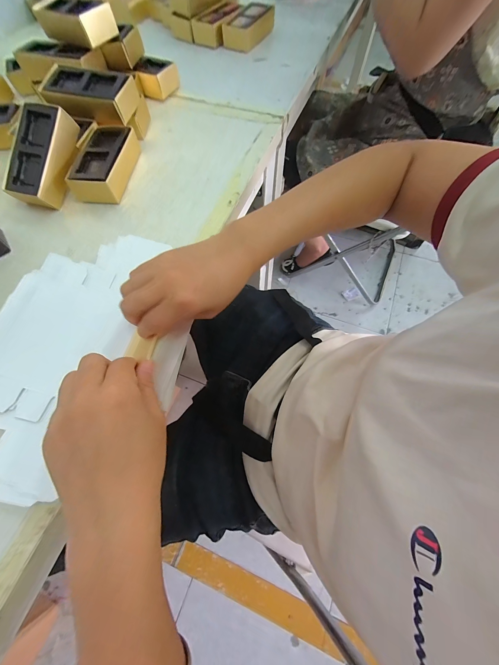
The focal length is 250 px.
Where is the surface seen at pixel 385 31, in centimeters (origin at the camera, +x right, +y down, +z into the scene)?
(24.7, -54.8, 45.4)

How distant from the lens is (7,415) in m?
0.22

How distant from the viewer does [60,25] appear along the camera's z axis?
36.3 cm

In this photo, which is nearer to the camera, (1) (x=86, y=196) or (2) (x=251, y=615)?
(1) (x=86, y=196)

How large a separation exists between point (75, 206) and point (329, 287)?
3.152ft

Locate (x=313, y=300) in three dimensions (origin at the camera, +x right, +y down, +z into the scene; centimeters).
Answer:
(28.0, -13.9, 108.8)

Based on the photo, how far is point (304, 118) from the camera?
741 mm

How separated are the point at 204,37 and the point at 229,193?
1.468ft

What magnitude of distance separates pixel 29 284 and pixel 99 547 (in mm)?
260

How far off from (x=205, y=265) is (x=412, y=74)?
2.388ft

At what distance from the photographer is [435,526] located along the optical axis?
145 millimetres

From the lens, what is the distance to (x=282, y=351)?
37.5 centimetres

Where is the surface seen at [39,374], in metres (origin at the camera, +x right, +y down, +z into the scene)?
(-0.194, 0.039, 0.231)

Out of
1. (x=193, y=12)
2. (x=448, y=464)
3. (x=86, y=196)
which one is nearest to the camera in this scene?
(x=448, y=464)

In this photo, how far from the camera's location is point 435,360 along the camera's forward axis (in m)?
0.18

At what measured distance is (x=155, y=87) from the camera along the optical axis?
1.365 ft

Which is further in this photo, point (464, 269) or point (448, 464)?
point (464, 269)

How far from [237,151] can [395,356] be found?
1.189ft

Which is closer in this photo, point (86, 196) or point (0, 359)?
point (0, 359)

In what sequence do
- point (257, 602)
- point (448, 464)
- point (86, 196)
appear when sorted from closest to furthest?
point (448, 464), point (86, 196), point (257, 602)

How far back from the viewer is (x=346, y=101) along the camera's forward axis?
0.71 m

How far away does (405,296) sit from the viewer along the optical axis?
108.6 cm

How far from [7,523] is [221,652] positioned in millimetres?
883
